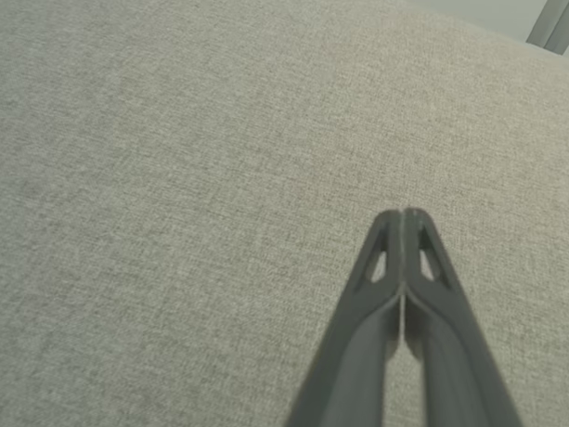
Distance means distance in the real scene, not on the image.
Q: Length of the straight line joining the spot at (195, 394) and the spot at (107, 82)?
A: About 16.0 centimetres.
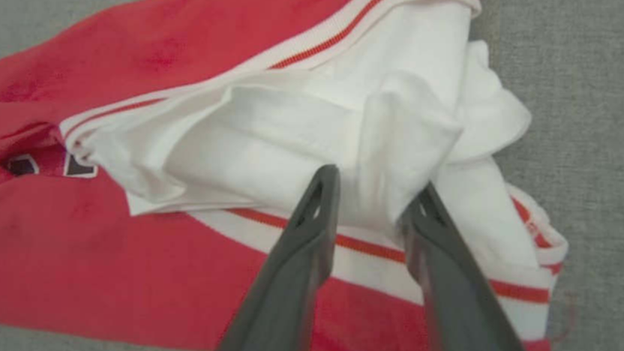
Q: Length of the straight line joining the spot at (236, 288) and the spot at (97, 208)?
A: About 7.1 centimetres.
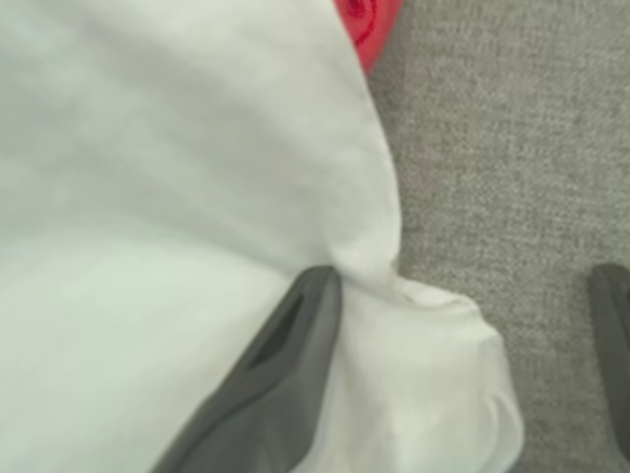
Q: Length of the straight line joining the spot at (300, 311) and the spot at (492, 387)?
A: About 3.0 centimetres.
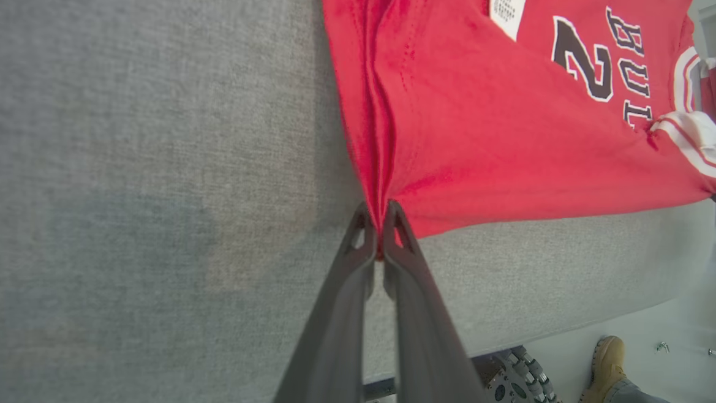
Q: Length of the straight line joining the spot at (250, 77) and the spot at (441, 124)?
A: About 8.1 centimetres.
